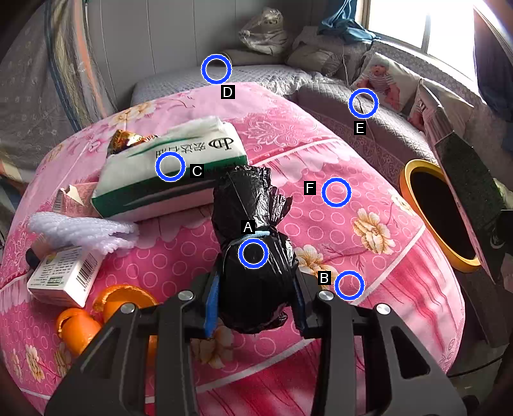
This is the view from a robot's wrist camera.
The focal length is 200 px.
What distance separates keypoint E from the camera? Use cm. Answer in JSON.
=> {"result_cm": 82.1}
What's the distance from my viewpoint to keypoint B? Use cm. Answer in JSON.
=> {"result_cm": 13.6}
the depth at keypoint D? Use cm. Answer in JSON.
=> {"result_cm": 121.0}
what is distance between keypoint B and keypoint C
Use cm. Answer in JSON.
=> {"result_cm": 17.7}
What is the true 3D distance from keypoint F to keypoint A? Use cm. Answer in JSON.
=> {"result_cm": 14.0}
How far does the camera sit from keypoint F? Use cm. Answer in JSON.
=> {"result_cm": 20.0}
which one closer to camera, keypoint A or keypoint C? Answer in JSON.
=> {"result": "keypoint A"}
